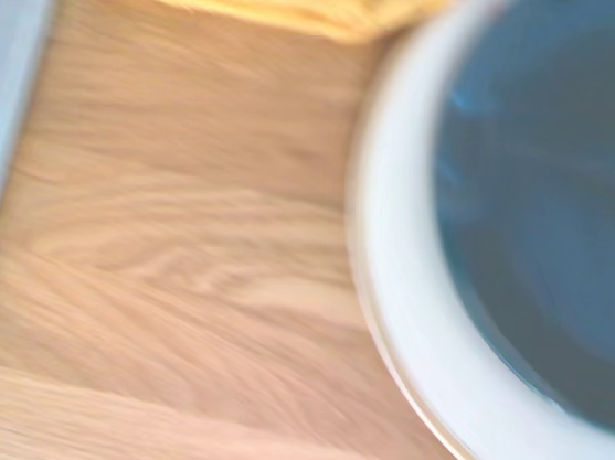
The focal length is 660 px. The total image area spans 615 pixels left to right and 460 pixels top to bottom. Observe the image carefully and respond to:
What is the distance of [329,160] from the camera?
0.306m

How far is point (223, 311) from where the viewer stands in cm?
29.4

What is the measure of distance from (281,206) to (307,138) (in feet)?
0.113

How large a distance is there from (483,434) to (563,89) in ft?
0.515

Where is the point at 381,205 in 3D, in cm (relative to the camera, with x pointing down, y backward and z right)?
(-1.0, -28.2, 3.2)

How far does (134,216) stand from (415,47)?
0.480 ft

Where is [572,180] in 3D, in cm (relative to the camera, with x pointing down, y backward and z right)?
(-2.2, -29.5, 11.9)

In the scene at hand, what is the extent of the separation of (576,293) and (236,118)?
17.2cm

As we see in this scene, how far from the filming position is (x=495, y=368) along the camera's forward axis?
28.4 cm

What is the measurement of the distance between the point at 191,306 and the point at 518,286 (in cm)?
14.4

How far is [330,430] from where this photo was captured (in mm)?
286

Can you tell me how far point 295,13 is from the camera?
313 mm

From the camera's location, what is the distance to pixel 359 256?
29.1cm

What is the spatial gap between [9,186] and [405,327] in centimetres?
18.4

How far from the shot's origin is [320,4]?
313 millimetres

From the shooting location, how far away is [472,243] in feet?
0.952

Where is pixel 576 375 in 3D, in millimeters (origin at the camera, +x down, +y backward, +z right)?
(63, -285, 117)

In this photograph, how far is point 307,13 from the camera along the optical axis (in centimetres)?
31.3
